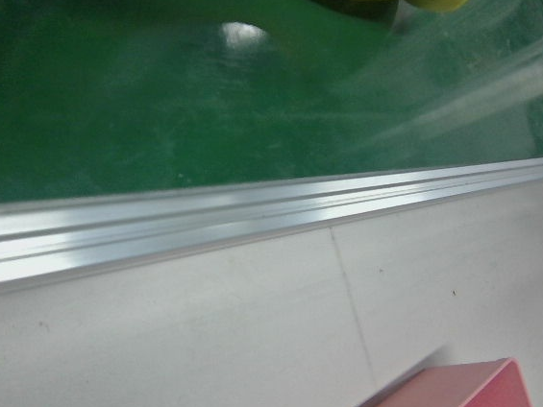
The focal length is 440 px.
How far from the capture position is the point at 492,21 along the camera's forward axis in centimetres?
44.1

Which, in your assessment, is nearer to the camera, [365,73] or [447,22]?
[365,73]

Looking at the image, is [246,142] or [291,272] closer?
[246,142]

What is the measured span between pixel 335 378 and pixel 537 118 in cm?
33.5

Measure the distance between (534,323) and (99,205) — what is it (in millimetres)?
808

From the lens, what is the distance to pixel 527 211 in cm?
85.2

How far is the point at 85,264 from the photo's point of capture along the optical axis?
137 millimetres

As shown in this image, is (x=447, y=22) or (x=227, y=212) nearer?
(x=227, y=212)

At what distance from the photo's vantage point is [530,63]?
481 mm

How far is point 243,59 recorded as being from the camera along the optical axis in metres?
0.200

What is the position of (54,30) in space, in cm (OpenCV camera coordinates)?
(-7.1, -5.7, 14.8)

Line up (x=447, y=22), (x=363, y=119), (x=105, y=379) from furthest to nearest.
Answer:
(x=447, y=22) → (x=105, y=379) → (x=363, y=119)

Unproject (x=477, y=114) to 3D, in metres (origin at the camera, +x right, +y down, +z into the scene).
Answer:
(0.165, -0.071, 0.351)

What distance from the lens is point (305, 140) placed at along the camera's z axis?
0.212 meters

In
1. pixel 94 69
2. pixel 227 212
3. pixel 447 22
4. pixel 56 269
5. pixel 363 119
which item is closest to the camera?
pixel 56 269

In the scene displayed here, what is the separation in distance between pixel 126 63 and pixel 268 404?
0.329 m

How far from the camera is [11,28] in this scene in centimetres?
13.9

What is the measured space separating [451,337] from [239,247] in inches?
13.61

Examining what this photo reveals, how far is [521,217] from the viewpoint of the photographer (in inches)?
32.64

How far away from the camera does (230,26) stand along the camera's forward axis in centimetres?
20.0

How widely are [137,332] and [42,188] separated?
234 mm

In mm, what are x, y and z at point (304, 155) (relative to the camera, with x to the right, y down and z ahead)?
(15, -23, 209)

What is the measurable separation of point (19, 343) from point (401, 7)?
34.9cm
